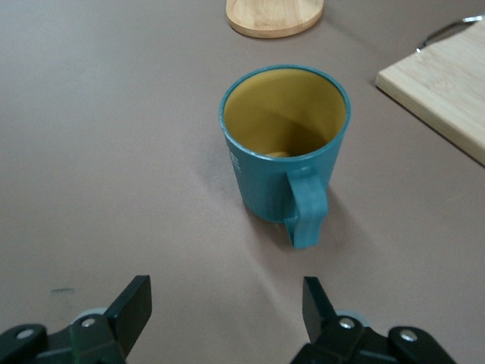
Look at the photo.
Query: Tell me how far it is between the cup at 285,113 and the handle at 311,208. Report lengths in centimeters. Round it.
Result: 10 cm
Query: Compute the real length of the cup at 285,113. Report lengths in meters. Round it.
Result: 0.12 m
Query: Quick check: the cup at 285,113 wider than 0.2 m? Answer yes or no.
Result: no
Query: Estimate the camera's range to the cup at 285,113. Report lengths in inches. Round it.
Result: 10 in
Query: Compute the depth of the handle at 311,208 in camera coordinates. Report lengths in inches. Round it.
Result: 7 in
